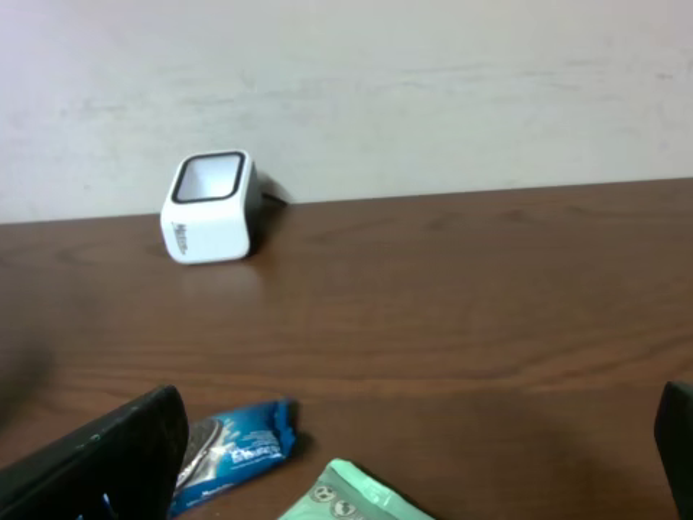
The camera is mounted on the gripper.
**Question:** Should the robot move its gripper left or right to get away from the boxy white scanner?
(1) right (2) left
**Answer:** 1

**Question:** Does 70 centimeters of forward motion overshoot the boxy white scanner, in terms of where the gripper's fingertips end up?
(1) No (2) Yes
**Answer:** 2

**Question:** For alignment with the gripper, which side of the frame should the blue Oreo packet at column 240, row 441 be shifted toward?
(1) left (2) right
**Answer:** 2

